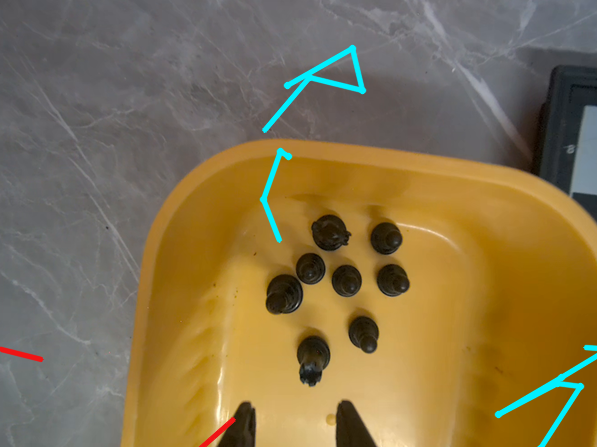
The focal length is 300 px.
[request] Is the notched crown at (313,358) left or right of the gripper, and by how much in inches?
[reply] 0.4 inches to the right
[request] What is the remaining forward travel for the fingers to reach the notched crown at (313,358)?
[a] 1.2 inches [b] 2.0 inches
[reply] b
